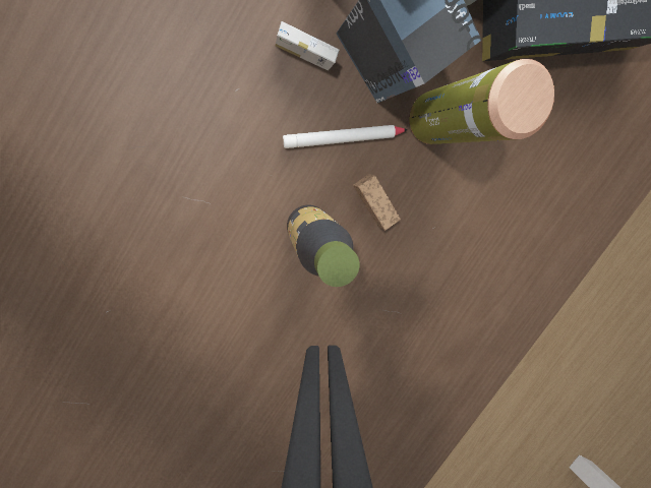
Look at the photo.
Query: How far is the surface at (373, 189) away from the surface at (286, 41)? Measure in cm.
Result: 15.5
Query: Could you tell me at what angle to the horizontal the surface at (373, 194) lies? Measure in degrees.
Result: 0
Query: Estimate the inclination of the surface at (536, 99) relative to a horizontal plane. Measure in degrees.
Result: 0
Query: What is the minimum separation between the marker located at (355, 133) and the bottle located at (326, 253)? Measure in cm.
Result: 5.9
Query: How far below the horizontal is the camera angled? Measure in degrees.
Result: 71
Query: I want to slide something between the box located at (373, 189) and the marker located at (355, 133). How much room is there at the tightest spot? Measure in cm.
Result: 3.5
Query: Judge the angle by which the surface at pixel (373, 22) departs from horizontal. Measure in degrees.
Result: 90
